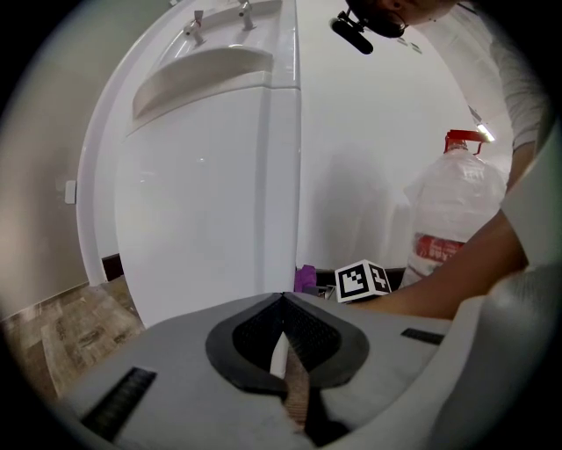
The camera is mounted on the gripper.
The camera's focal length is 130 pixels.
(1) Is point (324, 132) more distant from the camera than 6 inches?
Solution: Yep.
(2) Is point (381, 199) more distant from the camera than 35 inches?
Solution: Nope.
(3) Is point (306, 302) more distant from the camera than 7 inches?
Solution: Nope.
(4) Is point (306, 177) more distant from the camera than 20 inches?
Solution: Nope.
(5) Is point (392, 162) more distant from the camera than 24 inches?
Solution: Nope.
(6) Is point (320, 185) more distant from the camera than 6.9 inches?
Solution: Yep.
